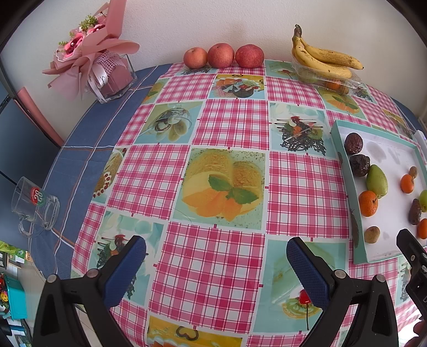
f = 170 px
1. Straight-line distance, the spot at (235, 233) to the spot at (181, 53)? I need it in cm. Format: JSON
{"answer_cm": 55.1}
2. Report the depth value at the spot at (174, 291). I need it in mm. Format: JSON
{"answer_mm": 155}
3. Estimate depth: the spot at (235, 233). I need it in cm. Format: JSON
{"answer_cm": 18.7}
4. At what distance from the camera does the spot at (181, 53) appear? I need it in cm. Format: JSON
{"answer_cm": 44.8}
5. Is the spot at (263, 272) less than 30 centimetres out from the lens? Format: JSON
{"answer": true}
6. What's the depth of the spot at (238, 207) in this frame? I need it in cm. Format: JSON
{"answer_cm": 20.3}
